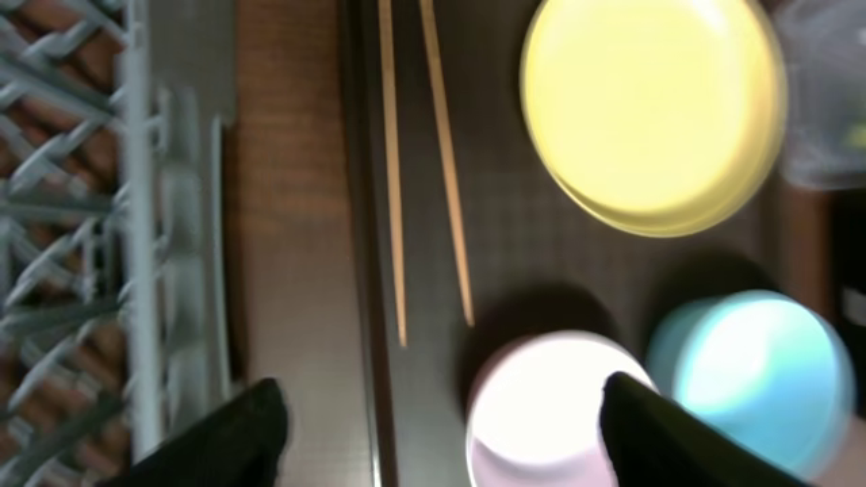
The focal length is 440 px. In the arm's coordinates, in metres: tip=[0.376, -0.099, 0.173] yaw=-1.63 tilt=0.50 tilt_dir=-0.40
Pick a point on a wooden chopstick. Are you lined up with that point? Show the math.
Wooden chopstick: at (458, 244)
Where the gripper would land: (382, 303)
Gap right in the picture ≈ 0.047 m
Gap up in the picture ≈ 0.037 m
Picture right, in the arm's axes = (cos(yaw), sin(yaw)) = (cos(-1.63), sin(-1.63)) = (-0.059, -0.998)
Picture up, in the arm's axes = (-sin(yaw), cos(yaw)) = (0.998, -0.059)
Move = gap right * picture right + gap up * picture up = 0.047 * (-0.059, -0.998) + 0.037 * (0.998, -0.059) = (0.034, -0.049) m
New position = tip + move = (0.376, -0.099) + (0.034, -0.049) = (0.410, -0.148) m
Length of the move = sqrt(0.034^2 + (-0.049)^2) = 0.060 m
Lined up (within 0.02 m)? 0.060 >= 0.02, so no
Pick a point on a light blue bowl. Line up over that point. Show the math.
Light blue bowl: at (747, 359)
Where the gripper would land: (382, 303)
Gap right in the picture ≈ 0.254 m
Gap up in the picture ≈ -0.041 m
Picture right, in the arm's axes = (cos(yaw), sin(yaw)) = (cos(-1.63), sin(-1.63)) = (-0.059, -0.998)
Picture up, in the arm's axes = (-sin(yaw), cos(yaw)) = (0.998, -0.059)
Move = gap right * picture right + gap up * picture up = 0.254 * (-0.059, -0.998) + (-0.041) * (0.998, -0.059) = (-0.056, -0.251) m
New position = tip + move = (0.376, -0.099) + (-0.056, -0.251) = (0.320, -0.350) m
Length of the move = sqrt((-0.056)^2 + (-0.251)^2) = 0.257 m
Lined up before the move (within 0.02 m)? 0.257 >= 0.02, so no
